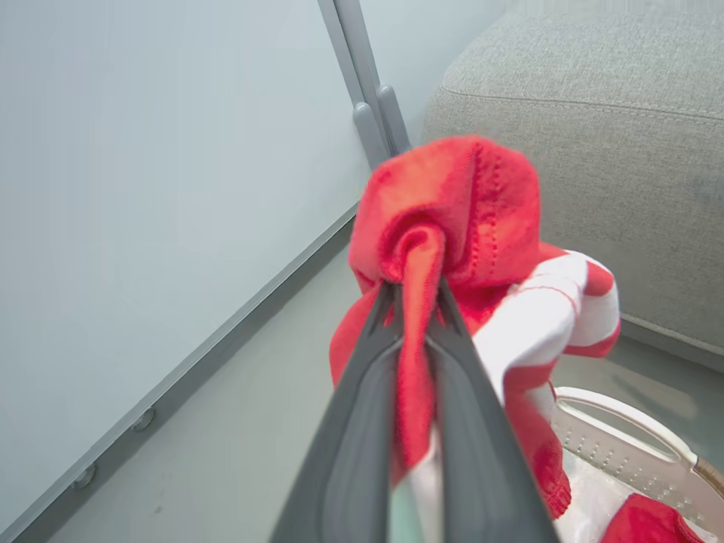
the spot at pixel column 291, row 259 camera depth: 66.4 centimeters
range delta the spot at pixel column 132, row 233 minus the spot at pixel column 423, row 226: 39.3 centimeters
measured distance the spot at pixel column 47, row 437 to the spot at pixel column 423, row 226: 62.0 centimeters
